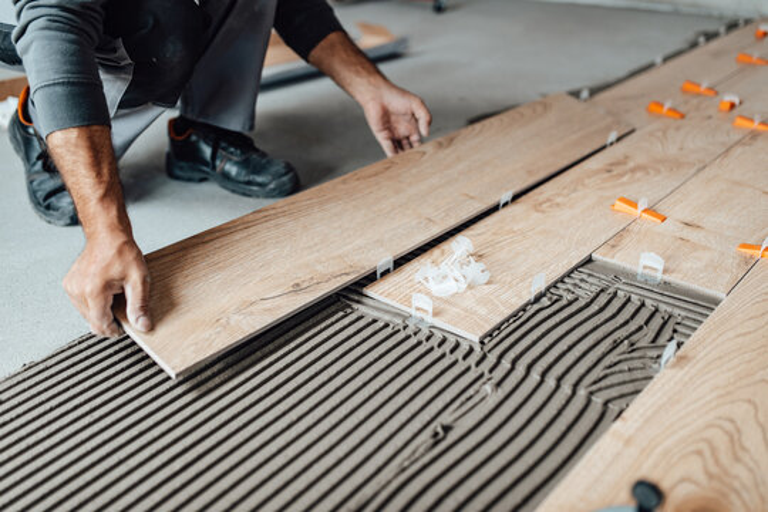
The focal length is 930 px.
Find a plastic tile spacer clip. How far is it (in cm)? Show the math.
Pixel: (637, 209)
Edges: (615, 202), (666, 218)
Size in pixels = √((666 - 615)² + (218 - 202)²) = 53 px
True size ≈ 9.3 cm
Depth = focal length × true size / size in pixels = 930 × 9.3 / 53 = 163.2 cm
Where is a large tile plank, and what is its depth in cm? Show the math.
Pixel: (352, 228)
Edges: (130, 330), (612, 117)
Size in pixels = √((612 - 130)² + (330 - 117)²) = 527 px
True size ≈ 87.5 cm
Depth = focal length × true size / size in pixels = 930 × 87.5 / 527 = 154.4 cm
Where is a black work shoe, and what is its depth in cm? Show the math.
Pixel: (40, 171)
Edges: (19, 98), (63, 225)
Size in pixels = √((63 - 19)² + (225 - 98)²) = 134 px
True size ≈ 26.4 cm
Depth = focal length × true size / size in pixels = 930 × 26.4 / 134 = 183.2 cm
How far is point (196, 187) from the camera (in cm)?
199.1
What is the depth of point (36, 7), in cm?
136.2
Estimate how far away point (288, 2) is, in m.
1.892
